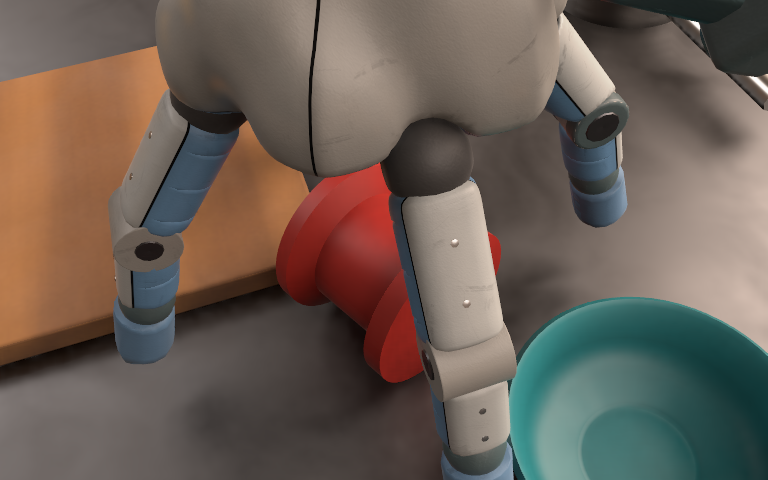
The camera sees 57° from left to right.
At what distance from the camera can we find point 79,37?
438 mm

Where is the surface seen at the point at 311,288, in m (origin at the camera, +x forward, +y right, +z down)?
(0.273, -0.028, 0.019)

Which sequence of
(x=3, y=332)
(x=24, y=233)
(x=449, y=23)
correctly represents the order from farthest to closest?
(x=24, y=233), (x=3, y=332), (x=449, y=23)

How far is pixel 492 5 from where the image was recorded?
0.148m

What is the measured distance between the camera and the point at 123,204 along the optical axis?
0.209 meters

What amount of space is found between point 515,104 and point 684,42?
0.966ft

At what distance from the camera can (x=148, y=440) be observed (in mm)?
271

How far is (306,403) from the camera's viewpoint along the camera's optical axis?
27.7cm

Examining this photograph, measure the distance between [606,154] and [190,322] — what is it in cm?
18.3

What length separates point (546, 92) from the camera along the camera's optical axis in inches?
6.56

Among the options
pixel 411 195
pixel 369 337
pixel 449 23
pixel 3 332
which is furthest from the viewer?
pixel 3 332

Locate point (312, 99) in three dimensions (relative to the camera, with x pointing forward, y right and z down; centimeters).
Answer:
(14.9, -1.5, -3.0)

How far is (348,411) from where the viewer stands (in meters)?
0.274

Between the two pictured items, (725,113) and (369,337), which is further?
(725,113)

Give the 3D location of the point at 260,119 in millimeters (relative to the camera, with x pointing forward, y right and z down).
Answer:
(158, -28, -27)

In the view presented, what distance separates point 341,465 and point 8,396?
13.9cm

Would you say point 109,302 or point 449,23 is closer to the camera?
point 449,23

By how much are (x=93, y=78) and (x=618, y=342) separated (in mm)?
305

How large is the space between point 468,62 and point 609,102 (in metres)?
0.099

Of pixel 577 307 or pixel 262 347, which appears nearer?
pixel 577 307

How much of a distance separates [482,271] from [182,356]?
16.5 centimetres

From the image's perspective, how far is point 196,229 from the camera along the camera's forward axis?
31.7 centimetres

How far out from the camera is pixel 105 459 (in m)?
0.267
